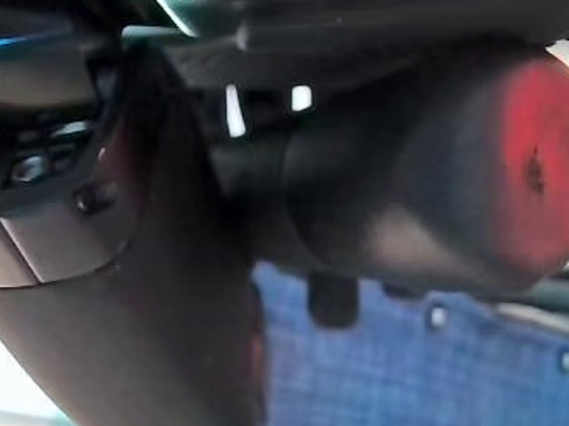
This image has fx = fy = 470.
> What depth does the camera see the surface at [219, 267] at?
2.9 in.
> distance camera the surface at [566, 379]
10.7 in.
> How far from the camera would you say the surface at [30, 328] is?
2.3 in.
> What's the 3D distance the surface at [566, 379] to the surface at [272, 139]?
10.9 in.
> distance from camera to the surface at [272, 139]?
3.2 in.
